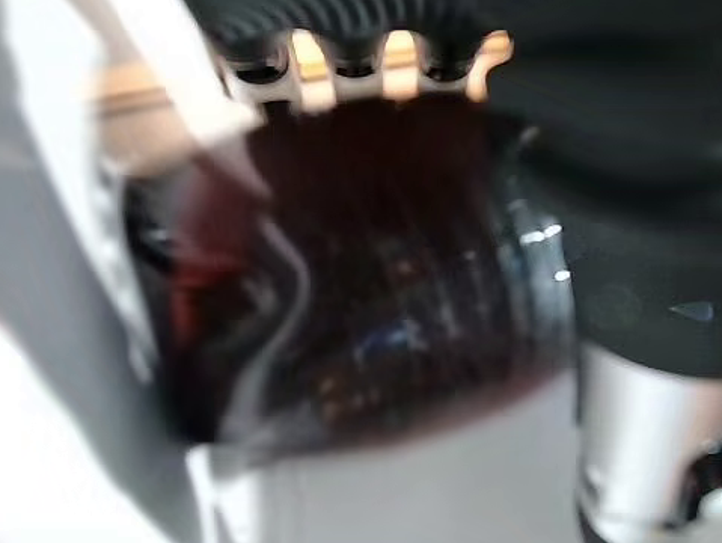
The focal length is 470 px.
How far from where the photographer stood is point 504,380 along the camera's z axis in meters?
0.14

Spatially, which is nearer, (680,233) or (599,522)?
(680,233)

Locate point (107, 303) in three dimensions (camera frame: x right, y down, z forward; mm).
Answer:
(-80, 11, 162)

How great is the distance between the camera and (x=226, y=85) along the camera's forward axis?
0.14 metres

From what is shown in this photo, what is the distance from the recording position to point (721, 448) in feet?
0.23

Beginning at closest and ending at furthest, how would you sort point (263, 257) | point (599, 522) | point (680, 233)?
point (680, 233) → point (599, 522) → point (263, 257)

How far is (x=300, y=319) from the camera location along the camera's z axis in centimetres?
13.7

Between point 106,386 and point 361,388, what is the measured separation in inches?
3.39

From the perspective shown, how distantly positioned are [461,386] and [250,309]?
0.215ft

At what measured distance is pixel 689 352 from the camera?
2.53 inches

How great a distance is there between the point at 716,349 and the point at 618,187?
29 millimetres

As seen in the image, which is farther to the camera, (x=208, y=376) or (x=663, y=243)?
(x=208, y=376)

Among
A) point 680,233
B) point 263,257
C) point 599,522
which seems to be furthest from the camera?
point 263,257

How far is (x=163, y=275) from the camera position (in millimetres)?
142

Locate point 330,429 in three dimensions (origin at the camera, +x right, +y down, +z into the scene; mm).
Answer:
(-9, 49, 144)

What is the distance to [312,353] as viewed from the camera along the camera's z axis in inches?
5.45

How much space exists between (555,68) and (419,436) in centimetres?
11.2

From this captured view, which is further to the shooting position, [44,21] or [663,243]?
[44,21]

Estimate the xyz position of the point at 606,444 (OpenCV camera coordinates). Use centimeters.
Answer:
(4.5, 3.2, 8.0)

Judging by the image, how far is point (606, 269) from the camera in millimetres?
66

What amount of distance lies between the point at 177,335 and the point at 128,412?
0.138 ft

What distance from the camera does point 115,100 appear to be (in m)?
0.18

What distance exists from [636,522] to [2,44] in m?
0.21
